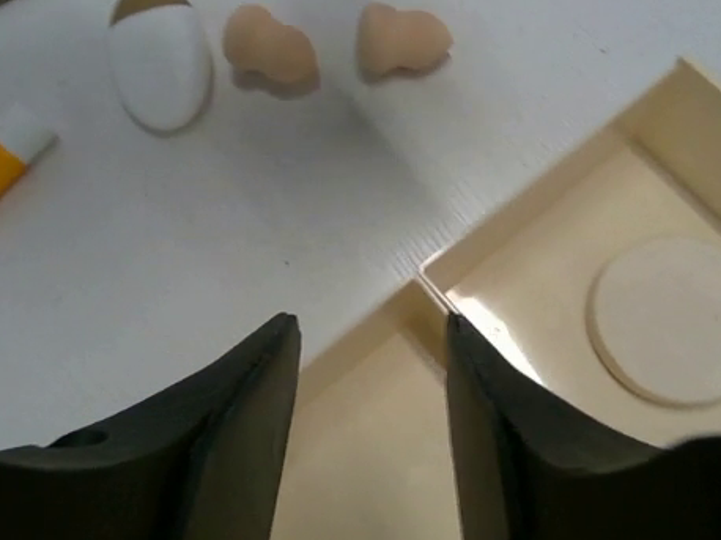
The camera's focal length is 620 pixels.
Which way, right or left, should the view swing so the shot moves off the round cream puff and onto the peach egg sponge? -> left
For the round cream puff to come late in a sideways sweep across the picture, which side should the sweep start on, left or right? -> left
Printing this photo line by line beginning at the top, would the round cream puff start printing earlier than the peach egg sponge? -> no
